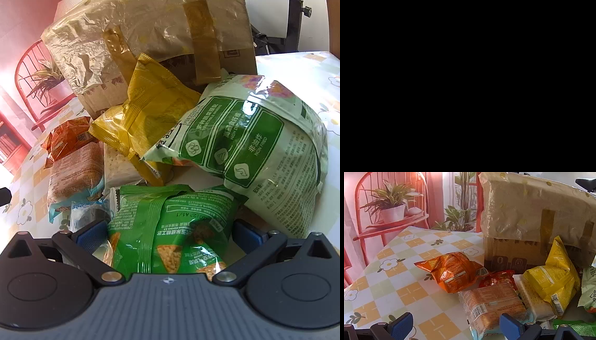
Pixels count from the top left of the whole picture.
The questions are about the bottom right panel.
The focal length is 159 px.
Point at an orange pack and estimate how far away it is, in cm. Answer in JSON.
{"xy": [452, 272], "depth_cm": 30.0}
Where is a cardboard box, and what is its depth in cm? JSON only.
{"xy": [539, 219], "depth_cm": 25.8}
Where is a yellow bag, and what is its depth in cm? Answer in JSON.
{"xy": [554, 278], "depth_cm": 23.2}
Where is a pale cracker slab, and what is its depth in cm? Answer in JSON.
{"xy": [533, 302], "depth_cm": 25.2}
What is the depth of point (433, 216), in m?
0.92
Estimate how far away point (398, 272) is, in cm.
38.6
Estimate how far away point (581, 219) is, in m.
0.23
